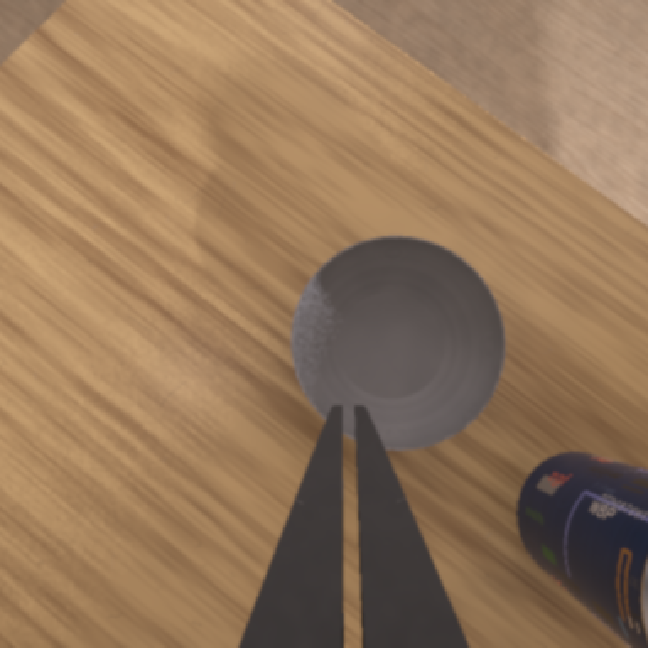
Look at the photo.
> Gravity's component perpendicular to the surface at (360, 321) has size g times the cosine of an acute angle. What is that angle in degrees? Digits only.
0
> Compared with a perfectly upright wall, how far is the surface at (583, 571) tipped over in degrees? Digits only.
0
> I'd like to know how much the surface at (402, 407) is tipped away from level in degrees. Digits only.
37
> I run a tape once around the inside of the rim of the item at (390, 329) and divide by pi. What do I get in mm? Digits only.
113
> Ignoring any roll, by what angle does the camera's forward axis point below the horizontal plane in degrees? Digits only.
82
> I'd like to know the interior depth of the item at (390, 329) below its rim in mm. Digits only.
31
